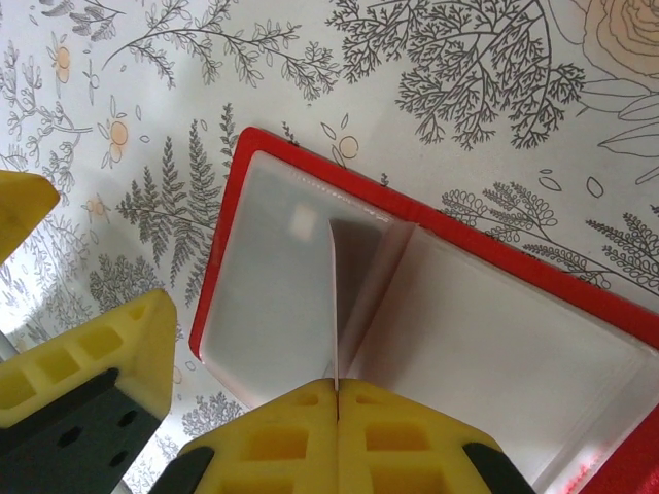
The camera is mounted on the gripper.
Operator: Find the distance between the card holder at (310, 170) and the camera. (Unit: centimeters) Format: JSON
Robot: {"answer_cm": 14.0}
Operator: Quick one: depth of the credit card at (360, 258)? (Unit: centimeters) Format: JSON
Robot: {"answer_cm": 12.9}
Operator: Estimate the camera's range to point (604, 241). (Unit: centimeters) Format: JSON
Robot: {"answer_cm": 10.3}
